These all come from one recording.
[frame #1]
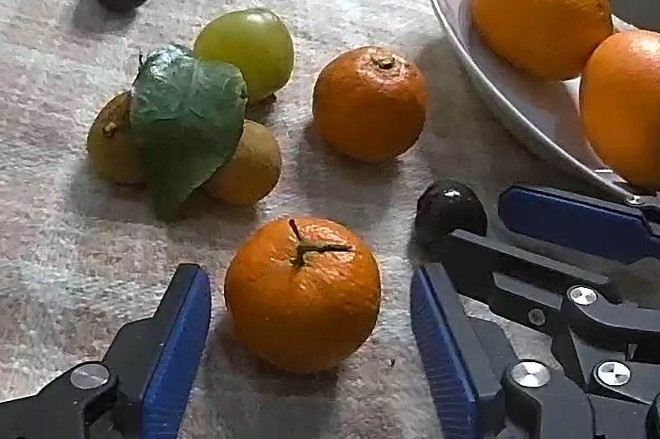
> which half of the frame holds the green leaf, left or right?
left
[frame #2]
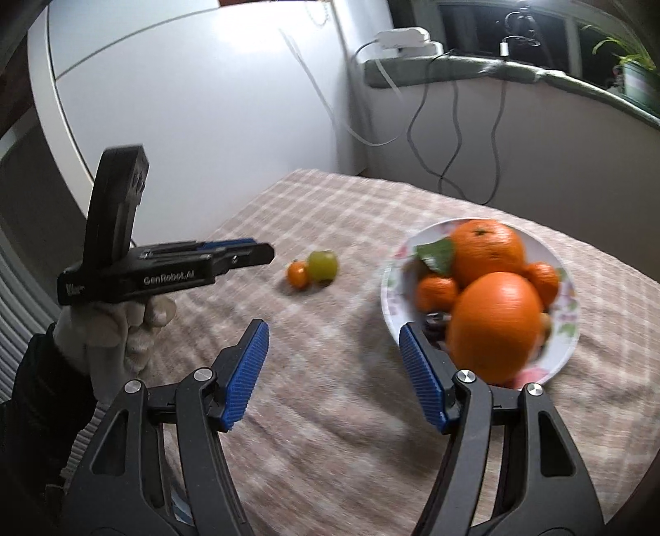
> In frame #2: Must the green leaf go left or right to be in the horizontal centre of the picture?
left
